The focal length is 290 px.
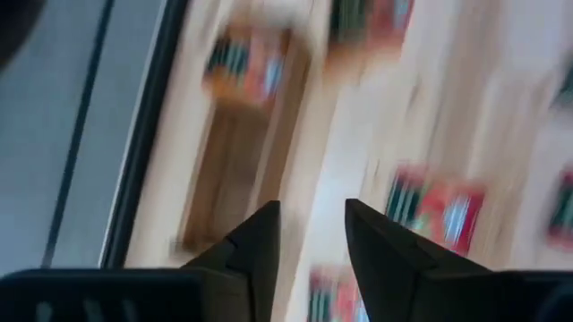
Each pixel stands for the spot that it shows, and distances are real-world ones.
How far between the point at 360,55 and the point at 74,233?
1778mm

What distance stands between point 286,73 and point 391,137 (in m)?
0.12

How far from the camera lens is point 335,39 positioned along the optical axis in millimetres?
308

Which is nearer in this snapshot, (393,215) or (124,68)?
(393,215)

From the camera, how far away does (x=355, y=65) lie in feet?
0.98

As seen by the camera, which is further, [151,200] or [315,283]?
[151,200]

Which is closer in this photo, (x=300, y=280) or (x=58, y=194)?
(x=300, y=280)

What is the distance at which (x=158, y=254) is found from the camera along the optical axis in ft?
1.19

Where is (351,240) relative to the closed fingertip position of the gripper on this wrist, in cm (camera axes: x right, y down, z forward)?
(1.1, 0.6, -1.3)

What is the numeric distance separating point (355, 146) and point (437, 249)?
0.23 metres

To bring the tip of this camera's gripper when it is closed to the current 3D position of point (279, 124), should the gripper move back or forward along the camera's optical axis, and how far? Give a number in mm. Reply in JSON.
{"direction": "forward", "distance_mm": 177}

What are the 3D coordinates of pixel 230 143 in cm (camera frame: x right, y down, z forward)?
(-6.4, -2.3, 32.1)

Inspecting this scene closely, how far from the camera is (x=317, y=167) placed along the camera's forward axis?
0.30 metres

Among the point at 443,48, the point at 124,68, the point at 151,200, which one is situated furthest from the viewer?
the point at 124,68

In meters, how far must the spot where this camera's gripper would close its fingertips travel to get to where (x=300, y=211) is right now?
0.20

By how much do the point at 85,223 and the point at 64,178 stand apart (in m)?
0.27

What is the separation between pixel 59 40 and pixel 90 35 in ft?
0.73

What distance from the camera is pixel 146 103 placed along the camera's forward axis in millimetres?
369

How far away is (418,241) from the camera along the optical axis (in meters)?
0.07

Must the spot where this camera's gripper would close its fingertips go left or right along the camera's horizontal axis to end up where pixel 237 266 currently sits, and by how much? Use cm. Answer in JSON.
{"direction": "left", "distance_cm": 2.1}

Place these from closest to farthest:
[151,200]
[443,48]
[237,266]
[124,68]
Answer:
1. [237,266]
2. [443,48]
3. [151,200]
4. [124,68]

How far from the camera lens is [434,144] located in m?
0.27

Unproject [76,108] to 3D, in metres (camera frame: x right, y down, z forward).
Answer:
(-1.122, -0.294, 1.520)

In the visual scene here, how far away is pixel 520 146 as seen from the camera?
0.805 ft

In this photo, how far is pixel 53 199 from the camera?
1534mm

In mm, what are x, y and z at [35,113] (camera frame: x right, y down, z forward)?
(-1409, -284, 1598)

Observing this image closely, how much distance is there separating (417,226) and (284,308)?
0.16m
